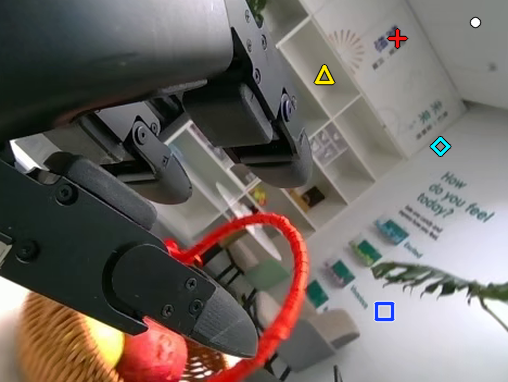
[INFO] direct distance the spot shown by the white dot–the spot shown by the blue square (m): 2.15
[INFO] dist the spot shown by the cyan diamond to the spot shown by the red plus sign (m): 1.03
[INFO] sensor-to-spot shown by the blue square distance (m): 3.13
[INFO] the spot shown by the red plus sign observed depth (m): 3.67
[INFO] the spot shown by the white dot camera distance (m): 3.13
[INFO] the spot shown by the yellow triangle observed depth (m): 3.87
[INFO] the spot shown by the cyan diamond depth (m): 3.94
